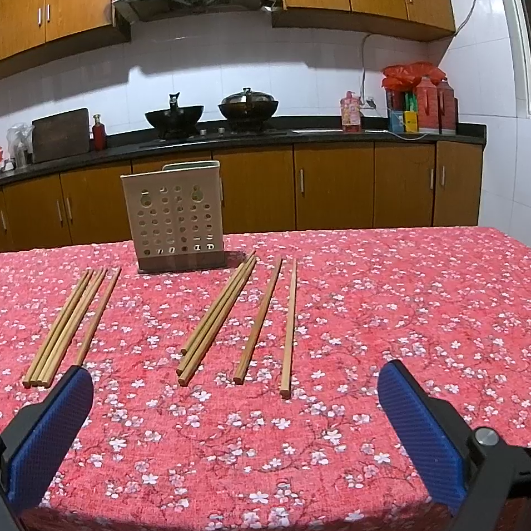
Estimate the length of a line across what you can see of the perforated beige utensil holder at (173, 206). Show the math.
True span: about 12.6 cm
Edge pixels: (130, 221), (220, 213)
Span in pixels = sqrt((220 - 130)^2 + (221 - 213)^2) = 90 px
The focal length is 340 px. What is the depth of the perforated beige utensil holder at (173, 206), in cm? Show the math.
Depth = focal length * true span / span in pixels = 340 * 12.6 / 90 = 47.6 cm
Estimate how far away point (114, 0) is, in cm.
133.6
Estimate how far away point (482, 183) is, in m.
1.60
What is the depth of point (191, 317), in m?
0.36
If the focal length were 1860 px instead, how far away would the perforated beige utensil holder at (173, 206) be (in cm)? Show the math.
Depth = focal length * true span / span in pixels = 1860 * 12.6 / 90 = 260.4 cm
